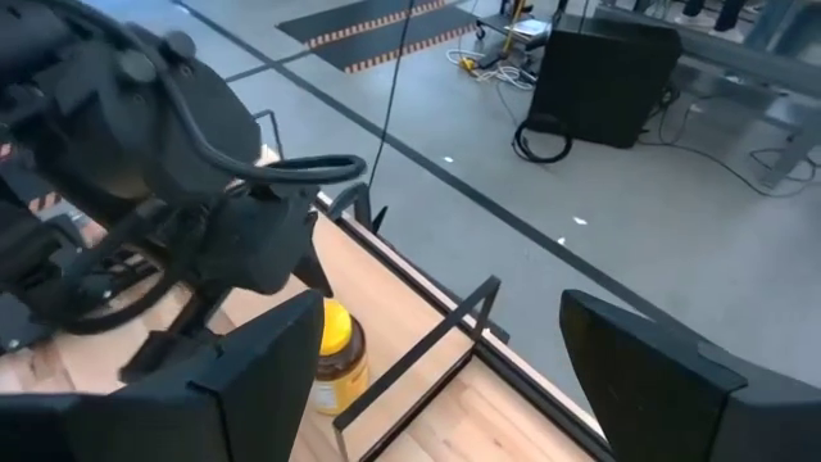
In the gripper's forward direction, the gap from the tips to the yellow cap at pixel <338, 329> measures 22 centimeters.
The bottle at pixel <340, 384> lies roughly 31 centimeters from the fingertips.
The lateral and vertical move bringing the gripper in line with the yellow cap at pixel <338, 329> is 7 centimeters to the left and 15 centimeters down.
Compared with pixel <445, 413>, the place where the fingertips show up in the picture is higher.
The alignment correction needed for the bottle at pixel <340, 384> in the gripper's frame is 7 centimeters to the left and 21 centimeters down.
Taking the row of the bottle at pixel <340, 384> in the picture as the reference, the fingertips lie above it.
